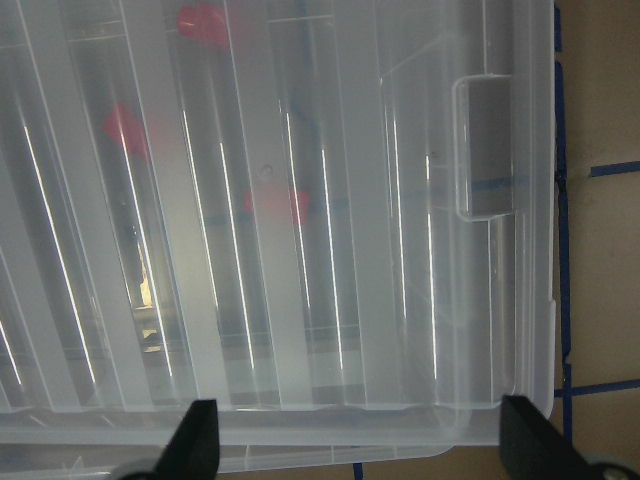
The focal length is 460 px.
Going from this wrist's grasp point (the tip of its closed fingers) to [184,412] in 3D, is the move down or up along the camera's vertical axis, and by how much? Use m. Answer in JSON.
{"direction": "down", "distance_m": 0.068}

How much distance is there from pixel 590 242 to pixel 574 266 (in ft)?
0.096

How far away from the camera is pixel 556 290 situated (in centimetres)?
48.7

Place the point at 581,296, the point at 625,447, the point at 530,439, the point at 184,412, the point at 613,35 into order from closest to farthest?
the point at 530,439 < the point at 184,412 < the point at 613,35 < the point at 581,296 < the point at 625,447

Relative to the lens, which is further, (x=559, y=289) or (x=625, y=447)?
(x=625, y=447)

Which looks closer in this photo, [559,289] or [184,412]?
[184,412]

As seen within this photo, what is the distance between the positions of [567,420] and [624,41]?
40.0cm

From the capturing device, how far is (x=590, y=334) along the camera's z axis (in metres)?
0.495

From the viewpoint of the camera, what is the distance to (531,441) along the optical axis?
12.2 centimetres

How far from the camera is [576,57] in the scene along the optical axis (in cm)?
44.2

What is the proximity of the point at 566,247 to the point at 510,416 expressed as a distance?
39.4cm

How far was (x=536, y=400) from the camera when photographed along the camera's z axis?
326 mm

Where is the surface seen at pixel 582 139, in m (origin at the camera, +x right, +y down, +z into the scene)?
(0.254, -0.097, 0.457)

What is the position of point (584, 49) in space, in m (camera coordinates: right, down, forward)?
(0.248, -0.180, 0.441)

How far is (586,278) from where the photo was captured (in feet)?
1.587

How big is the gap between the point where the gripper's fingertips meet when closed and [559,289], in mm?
403

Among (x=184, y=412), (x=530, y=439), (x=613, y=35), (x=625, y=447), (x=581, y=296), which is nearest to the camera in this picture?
(x=530, y=439)

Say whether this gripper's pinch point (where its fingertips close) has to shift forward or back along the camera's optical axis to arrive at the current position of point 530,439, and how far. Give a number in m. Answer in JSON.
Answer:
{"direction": "back", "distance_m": 0.037}

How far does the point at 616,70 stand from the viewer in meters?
0.445

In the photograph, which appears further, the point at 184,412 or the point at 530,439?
the point at 184,412

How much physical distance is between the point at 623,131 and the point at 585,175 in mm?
55

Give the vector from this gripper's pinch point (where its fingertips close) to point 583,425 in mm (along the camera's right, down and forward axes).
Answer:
(277, 151, 356)

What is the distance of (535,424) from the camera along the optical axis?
124mm

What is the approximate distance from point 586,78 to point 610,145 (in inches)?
2.79

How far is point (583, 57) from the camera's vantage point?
442 millimetres

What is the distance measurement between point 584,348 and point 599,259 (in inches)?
3.89

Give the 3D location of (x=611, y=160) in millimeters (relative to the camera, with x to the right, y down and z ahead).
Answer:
(286, -77, 462)
